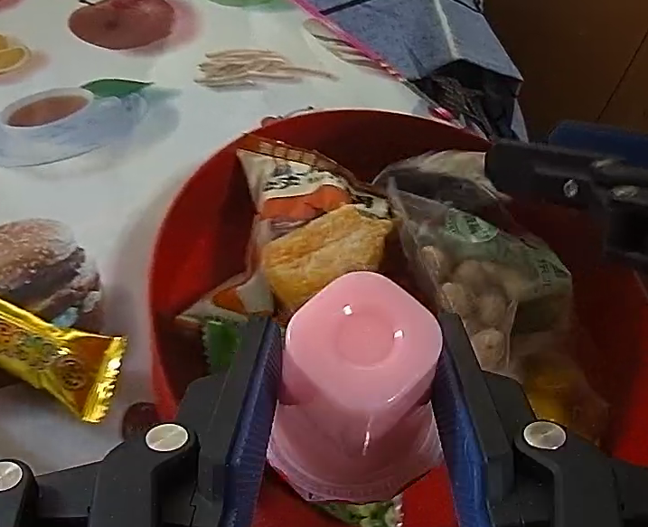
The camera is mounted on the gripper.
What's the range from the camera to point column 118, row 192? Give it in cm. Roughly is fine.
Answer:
27 centimetres.
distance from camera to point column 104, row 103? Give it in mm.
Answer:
309 millimetres.
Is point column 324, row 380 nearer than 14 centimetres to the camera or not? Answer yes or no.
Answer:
Yes.
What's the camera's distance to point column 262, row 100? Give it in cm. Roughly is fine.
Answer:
34 centimetres.
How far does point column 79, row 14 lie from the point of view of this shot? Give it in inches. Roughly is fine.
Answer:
14 inches.
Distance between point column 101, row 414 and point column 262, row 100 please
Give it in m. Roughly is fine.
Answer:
0.23 metres.
